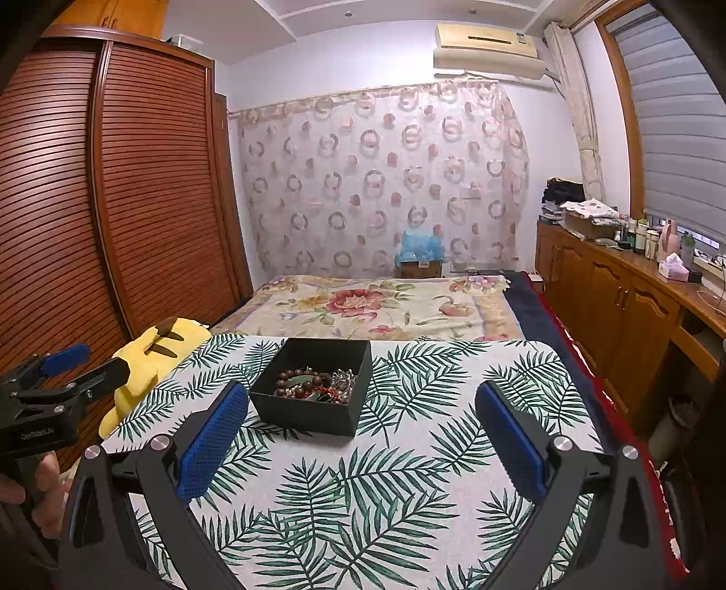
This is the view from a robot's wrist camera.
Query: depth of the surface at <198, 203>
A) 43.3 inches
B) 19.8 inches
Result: A)
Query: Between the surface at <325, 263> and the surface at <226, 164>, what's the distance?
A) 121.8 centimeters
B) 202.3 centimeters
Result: A)
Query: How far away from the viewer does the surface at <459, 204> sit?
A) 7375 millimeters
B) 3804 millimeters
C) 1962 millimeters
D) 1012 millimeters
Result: C)
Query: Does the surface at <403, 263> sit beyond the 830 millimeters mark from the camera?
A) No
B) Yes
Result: B)
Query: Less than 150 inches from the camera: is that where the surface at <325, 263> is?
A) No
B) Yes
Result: B)
